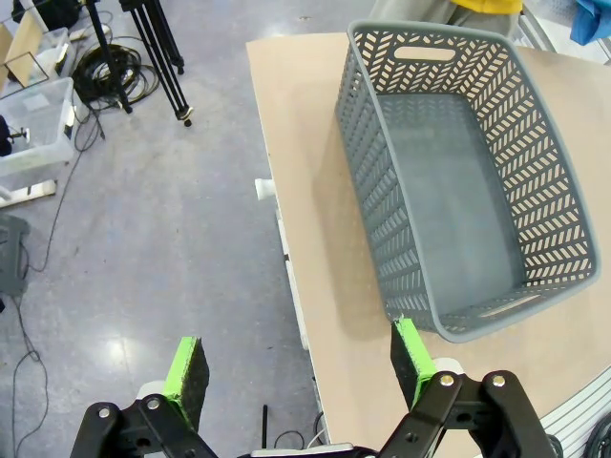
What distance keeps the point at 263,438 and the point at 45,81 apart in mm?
1770

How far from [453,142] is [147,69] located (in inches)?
59.70

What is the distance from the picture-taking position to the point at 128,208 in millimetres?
1231

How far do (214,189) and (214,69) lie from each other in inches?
23.61

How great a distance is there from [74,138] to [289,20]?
1196mm

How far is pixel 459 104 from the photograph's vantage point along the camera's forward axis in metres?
0.43

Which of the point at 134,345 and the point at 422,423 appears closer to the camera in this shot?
the point at 422,423

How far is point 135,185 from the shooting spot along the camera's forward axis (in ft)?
4.12

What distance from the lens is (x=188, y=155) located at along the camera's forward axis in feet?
4.29

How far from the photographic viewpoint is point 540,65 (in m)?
0.50

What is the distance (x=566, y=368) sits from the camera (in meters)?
0.36

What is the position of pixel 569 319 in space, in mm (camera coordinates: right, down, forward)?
(378, 125, 378)

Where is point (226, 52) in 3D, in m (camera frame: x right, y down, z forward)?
(-0.367, -0.846, 1.455)

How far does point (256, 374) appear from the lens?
1.14 meters

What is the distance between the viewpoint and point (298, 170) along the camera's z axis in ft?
1.27

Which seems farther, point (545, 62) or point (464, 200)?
point (545, 62)

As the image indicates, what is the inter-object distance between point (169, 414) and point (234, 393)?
1170 mm

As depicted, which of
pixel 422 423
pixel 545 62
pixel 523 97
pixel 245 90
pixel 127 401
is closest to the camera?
pixel 422 423

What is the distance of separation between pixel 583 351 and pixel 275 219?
1.07 m

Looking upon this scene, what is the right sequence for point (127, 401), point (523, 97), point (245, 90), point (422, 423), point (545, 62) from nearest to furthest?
point (422, 423) → point (523, 97) → point (545, 62) → point (127, 401) → point (245, 90)

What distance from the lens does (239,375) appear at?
1.13 meters

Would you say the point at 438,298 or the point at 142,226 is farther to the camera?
the point at 142,226

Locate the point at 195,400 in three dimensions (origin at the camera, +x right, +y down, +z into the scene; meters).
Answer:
(-0.039, 0.060, 0.108)
